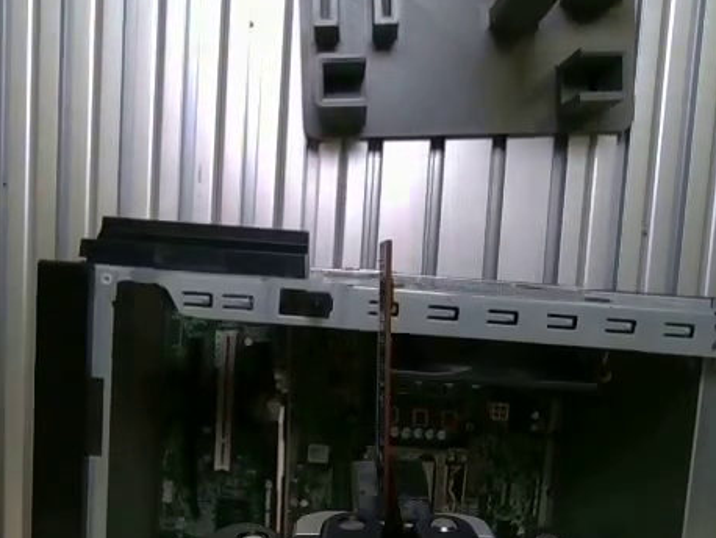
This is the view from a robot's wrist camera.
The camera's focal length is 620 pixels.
What distance separates the spot at pixel column 324, row 466 from the camera (mm)? Leave out the unit. 387
At which pixel can you see a grey tray, and how far away, in mm? column 460, row 72, 393 mm
So how far away from us is the spot at pixel column 651, row 136 in this picture (mm)? Leave out the unit. 402
